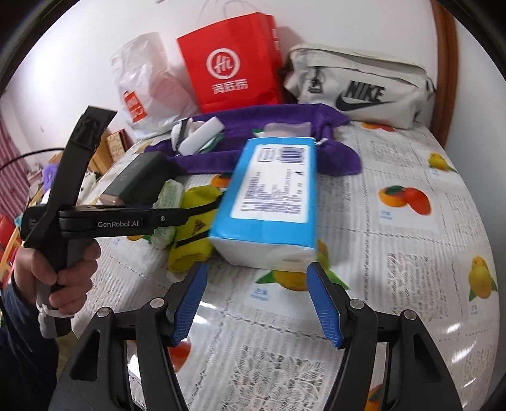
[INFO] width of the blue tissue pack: 84 mm
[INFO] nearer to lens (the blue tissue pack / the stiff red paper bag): the blue tissue pack
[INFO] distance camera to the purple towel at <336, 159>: 245 mm
